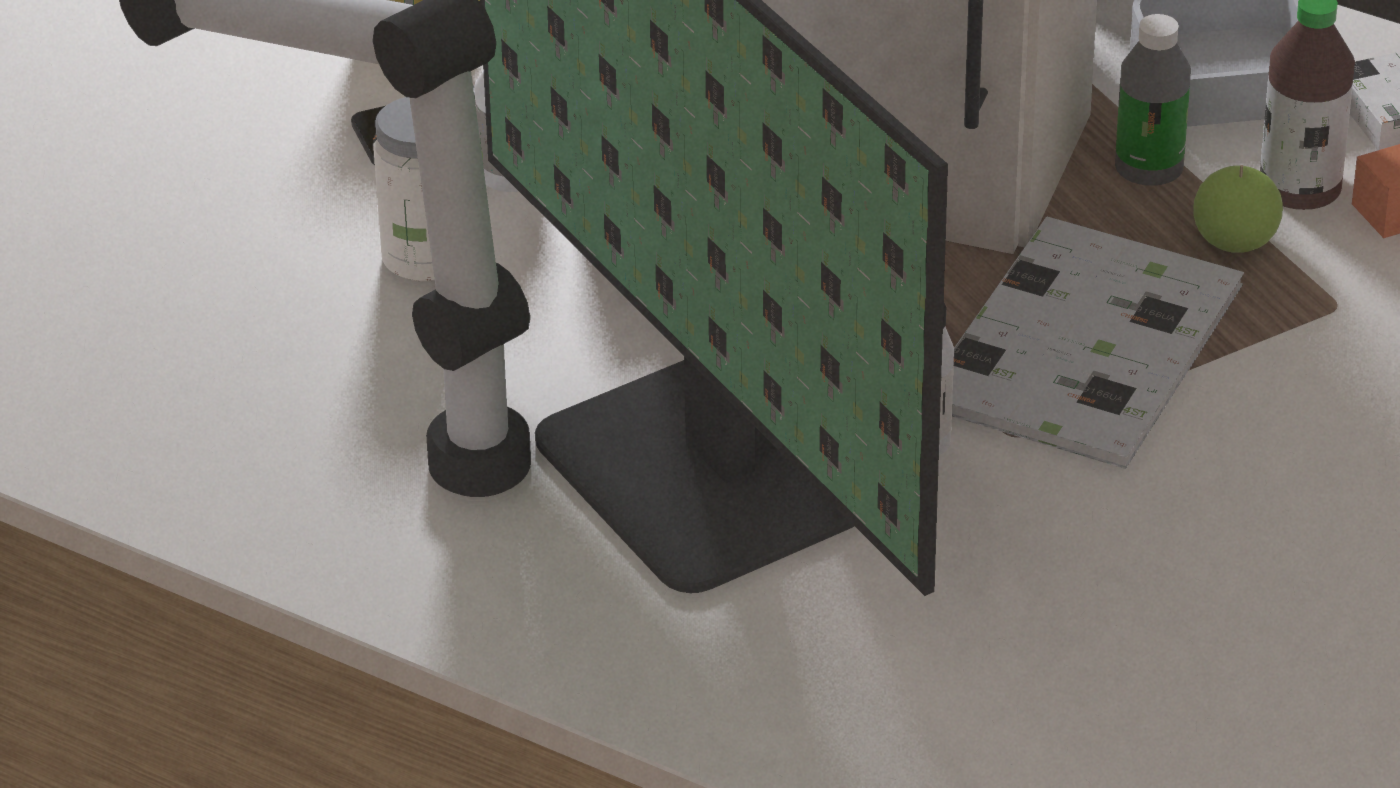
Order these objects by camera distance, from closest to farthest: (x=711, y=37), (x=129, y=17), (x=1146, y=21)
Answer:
(x=711, y=37) → (x=129, y=17) → (x=1146, y=21)

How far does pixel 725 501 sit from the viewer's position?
10.269 ft

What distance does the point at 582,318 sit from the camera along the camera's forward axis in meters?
3.309

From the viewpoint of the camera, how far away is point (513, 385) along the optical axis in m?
3.248

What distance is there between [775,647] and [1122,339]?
16.34 inches

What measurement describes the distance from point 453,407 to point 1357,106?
82.4 centimetres

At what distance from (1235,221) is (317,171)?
0.726m

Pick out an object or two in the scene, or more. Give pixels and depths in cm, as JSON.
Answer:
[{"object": "monitor", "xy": [739, 275], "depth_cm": 297.7}, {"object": "bottle", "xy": [1153, 105], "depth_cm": 337.7}]

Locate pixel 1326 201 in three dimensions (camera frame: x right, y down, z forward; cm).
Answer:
(49.0, -15.1, 340.4)

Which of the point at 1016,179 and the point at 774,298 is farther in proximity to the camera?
the point at 1016,179

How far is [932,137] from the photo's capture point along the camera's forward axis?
3313 millimetres

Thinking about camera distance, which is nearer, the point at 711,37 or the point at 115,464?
the point at 711,37

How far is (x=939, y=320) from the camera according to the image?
9.057 feet

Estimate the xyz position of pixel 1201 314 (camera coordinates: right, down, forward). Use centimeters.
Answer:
(37.8, -6.0, 328.3)

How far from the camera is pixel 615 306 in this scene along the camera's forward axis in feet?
10.890

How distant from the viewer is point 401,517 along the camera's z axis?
3136 millimetres

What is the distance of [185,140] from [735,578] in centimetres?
68.7

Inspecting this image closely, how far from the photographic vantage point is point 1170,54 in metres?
3.364
